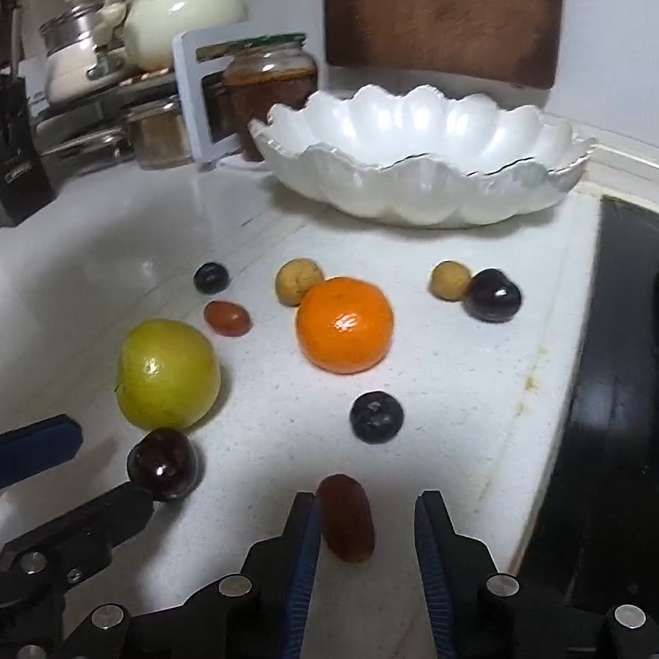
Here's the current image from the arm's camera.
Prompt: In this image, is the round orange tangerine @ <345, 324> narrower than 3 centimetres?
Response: No

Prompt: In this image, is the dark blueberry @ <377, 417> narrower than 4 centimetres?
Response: Yes

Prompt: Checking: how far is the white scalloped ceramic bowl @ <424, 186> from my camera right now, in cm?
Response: 23.0 centimetres

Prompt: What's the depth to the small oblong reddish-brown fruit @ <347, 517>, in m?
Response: 0.138 metres

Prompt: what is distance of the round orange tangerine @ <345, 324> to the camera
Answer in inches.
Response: 7.2 inches

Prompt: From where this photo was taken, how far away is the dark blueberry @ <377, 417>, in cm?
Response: 16.9 centimetres

